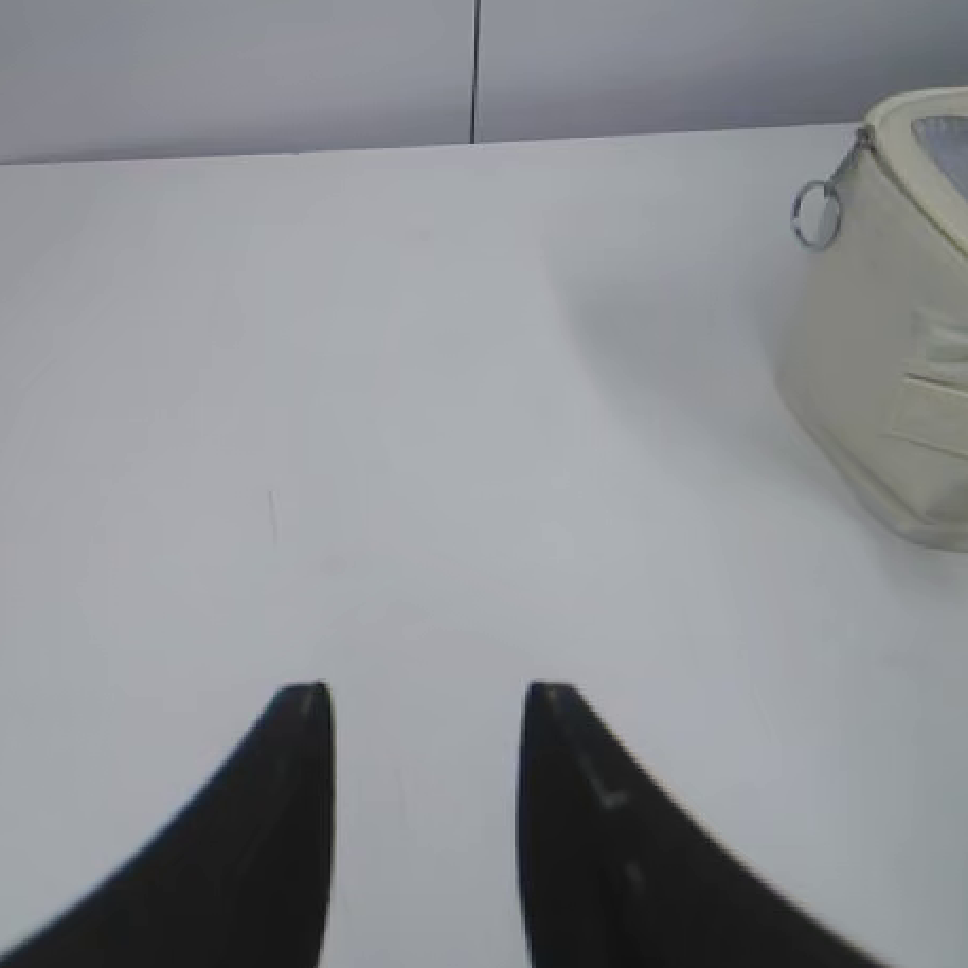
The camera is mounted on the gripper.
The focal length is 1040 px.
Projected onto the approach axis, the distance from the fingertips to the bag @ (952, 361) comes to 28.3 centimeters.
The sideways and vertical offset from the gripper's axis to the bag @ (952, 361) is 20.1 centimeters to the right and 2.6 centimeters down.
